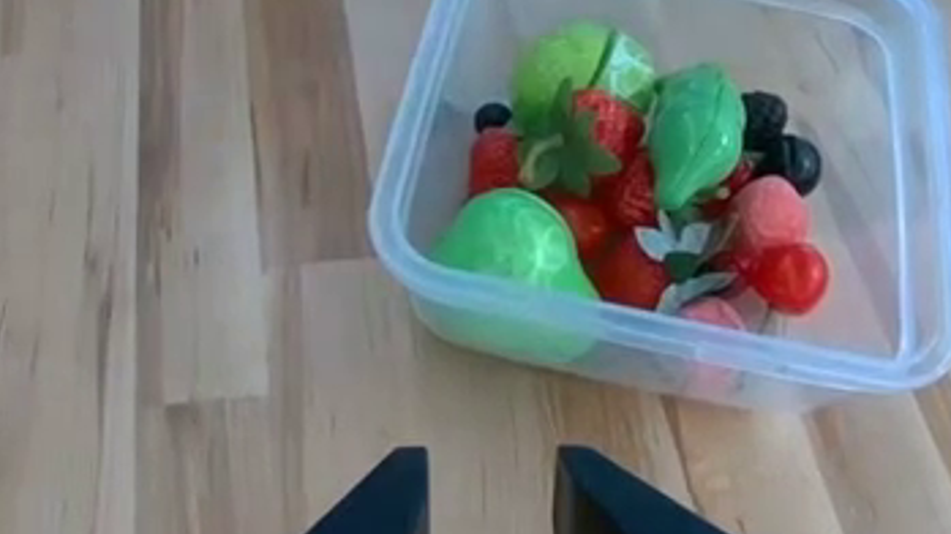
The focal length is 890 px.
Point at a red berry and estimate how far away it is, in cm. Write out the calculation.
Position in the image: (788, 271)
Edge pixels: (765, 248), (818, 302)
Size in the image = sqrt((818 - 765)^2 + (302 - 248)^2) = 76 px
Actual size: about 2.6 cm
Distance = focal length * actual size / size in the image = 890 * 2.6 / 76 = 30.4 cm
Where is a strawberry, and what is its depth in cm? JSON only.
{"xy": [497, 143], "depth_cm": 31.9}
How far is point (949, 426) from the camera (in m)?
0.302
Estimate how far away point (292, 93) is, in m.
0.349
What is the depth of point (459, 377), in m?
0.297
